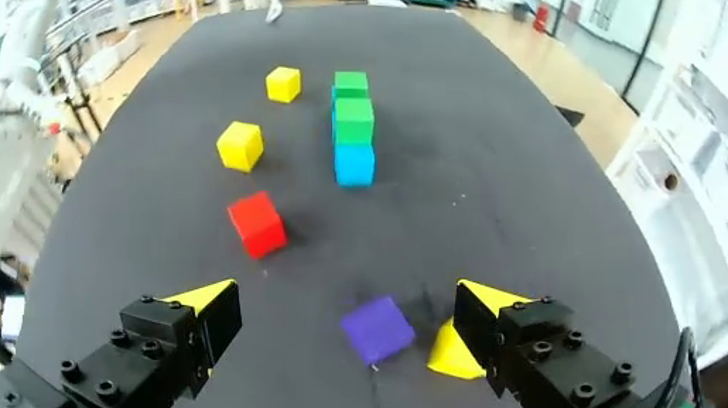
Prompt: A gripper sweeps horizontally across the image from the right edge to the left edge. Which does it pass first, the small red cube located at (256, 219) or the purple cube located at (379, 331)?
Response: The purple cube.

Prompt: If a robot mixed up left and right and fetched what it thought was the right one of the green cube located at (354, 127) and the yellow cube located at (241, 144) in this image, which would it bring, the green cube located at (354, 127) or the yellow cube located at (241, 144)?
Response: The yellow cube.

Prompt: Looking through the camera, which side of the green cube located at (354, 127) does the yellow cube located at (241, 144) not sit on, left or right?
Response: Right.

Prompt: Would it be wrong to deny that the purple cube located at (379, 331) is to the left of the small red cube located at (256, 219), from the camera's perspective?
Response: No.

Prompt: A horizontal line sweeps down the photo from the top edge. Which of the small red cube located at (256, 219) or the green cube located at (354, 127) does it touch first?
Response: The green cube.

